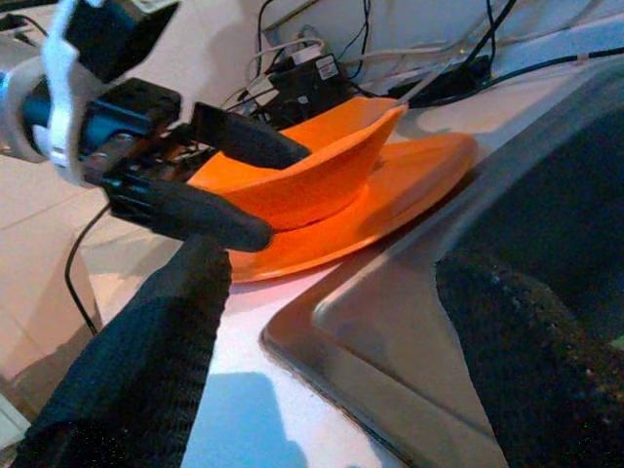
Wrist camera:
1. Give an estimate of the distance between the surface at x=324, y=52 and the surface at x=284, y=149.
52.9cm
2. Give an estimate of the distance between the surface at x=126, y=131 and the surface at x=521, y=370.
19.8cm
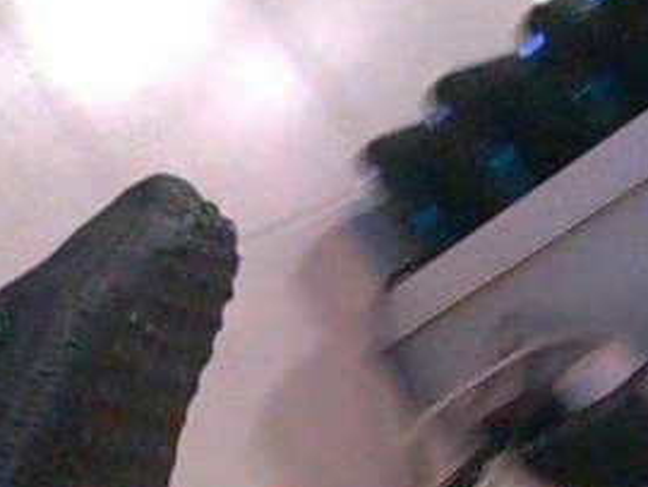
3. Give an estimate of the distance between the surface at x=375, y=205 and the surface at x=548, y=82.
22.2cm
4. Give an estimate of the distance between the surface at x=1, y=53 and the surface at x=277, y=142.
22.9cm
